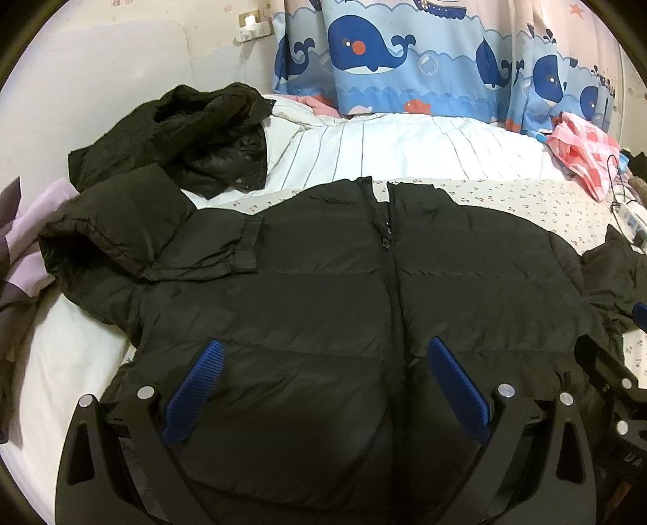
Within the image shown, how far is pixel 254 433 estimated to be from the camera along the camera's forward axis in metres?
0.119

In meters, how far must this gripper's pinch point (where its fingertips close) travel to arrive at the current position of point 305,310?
0.071

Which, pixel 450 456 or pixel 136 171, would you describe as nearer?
pixel 450 456

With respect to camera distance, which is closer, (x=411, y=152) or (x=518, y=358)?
(x=518, y=358)

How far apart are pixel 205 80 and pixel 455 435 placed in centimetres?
127.6

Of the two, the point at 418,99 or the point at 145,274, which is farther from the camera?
the point at 418,99

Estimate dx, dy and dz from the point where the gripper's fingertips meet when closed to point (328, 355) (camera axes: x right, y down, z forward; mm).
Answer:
(4, 25, 37)

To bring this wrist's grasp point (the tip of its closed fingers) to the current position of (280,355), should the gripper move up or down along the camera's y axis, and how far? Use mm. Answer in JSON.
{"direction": "down", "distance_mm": 25}

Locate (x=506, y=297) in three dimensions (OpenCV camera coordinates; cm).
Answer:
(18.2, 2.8, 19.9)

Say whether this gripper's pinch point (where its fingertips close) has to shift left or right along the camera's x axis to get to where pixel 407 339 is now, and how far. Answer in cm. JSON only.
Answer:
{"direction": "right", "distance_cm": 6.4}

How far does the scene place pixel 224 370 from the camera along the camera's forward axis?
15.2 centimetres

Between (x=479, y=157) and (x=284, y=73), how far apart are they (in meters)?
0.727

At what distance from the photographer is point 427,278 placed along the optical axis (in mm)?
235

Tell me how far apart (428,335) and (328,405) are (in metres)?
0.093

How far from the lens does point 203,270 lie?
0.213 m

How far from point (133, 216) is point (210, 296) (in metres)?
0.123

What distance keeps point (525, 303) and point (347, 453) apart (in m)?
0.216

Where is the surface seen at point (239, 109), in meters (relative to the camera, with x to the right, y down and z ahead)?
(-0.184, -0.351, 0.438)

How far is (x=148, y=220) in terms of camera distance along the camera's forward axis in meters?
0.211

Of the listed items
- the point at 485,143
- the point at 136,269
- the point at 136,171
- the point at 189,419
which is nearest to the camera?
the point at 189,419

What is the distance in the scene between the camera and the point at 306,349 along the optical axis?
17.0 centimetres

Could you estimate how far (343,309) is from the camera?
8.01 inches

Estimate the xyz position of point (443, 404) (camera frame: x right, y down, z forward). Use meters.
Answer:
(0.073, 0.082, 0.124)

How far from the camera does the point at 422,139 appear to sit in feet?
1.821

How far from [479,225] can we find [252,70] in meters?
1.010

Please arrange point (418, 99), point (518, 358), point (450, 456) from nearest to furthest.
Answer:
point (450, 456) → point (518, 358) → point (418, 99)

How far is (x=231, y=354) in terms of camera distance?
6.39 inches
